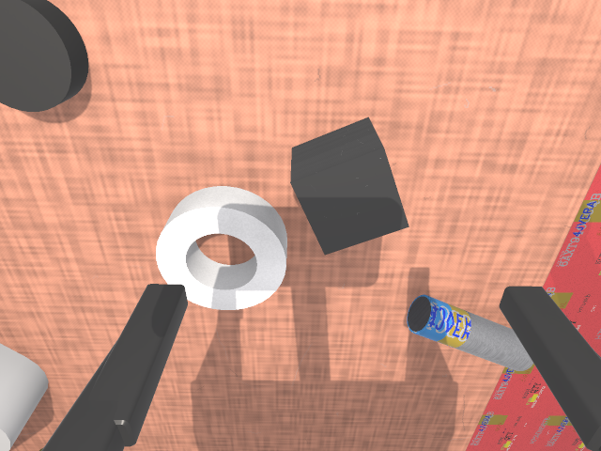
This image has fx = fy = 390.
Question: Which is further off, the block at [346, 187] or the battery at [467, 333]? Tell me briefly.
Answer: The battery, by depth.

Question: Find the depth of pixel [377, 304]. I need it in inches. Tell me briefly.
Answer: 8.5in, roughly.

Question: From where this photo was taken, how far away is the cap at [38, 55], in inches? Tell me briefly.
Answer: About 5.3in.

Question: the depth at pixel [209, 305], in inches? Tell me briefly.
Answer: Approximately 7.5in.

Question: Work out how far pixel [275, 41] is from the camera's viewpoint. I need it in inches. Tell me briefly.
Answer: About 5.7in.

Question: Straight-line distance, the battery at [467, 333] to the block at [346, 187], in inches? Tell me briefly.
Answer: Close to 4.5in.

Question: Find the distance between pixel [593, 216] and the camera. I need it in inches. Tell me briefly.
Answer: About 49.7in.

Question: From where this photo was taken, how far away is pixel [177, 158], in inches? Tell me briefly.
Answer: 6.7in from the camera.

